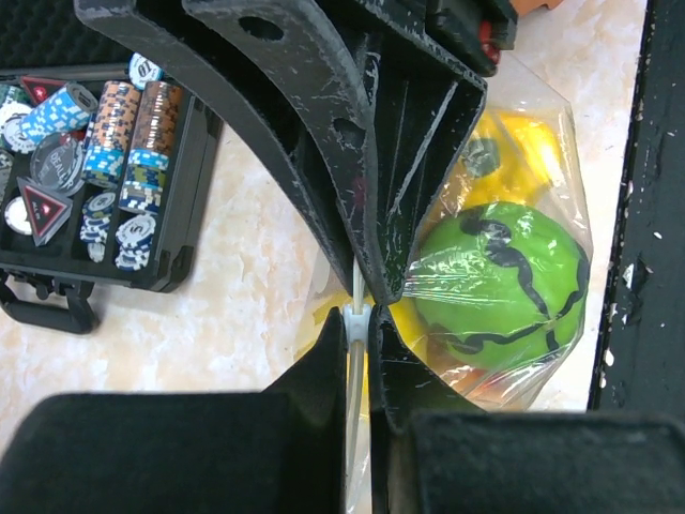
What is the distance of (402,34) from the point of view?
99 millimetres

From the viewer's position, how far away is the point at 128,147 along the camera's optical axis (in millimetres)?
449

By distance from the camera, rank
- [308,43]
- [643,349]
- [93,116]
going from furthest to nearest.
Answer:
[93,116], [643,349], [308,43]

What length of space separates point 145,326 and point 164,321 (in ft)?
0.08

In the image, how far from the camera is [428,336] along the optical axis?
0.20m

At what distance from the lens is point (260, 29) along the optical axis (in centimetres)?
7.8

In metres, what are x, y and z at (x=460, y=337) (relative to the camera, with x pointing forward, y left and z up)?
(0.189, -0.049, -0.033)

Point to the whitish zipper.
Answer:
[355, 386]

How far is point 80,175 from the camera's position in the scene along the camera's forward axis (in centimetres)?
45.8

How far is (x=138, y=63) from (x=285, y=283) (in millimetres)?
259

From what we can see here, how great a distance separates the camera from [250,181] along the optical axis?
1.503 feet

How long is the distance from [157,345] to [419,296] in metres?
0.35

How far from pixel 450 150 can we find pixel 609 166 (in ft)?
0.85

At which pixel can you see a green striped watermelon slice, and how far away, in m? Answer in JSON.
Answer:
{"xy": [499, 273], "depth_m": 0.185}

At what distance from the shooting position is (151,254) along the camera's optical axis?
0.42 meters

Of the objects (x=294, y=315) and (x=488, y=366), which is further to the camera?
(x=294, y=315)

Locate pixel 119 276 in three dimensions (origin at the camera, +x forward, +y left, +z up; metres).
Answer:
(0.427, 0.203, -0.018)

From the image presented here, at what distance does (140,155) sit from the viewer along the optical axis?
422 millimetres

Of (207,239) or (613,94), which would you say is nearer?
(613,94)
